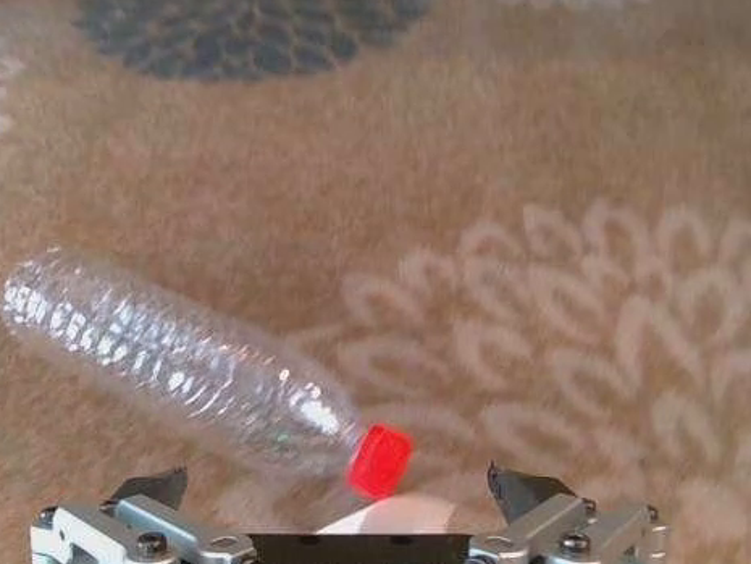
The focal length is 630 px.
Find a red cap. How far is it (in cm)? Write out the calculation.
Position in the image: (380, 459)
Opposite edges: (365, 496), (395, 428)
Span in the image = sqrt((395 - 365)^2 + (496 - 428)^2) = 74 px
True span ≈ 3.3 cm
Distance = focal length * true span / span in the image = 630 * 3.3 / 74 = 28.1 cm
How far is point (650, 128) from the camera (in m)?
0.49
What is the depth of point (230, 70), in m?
0.57
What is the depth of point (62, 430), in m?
0.34
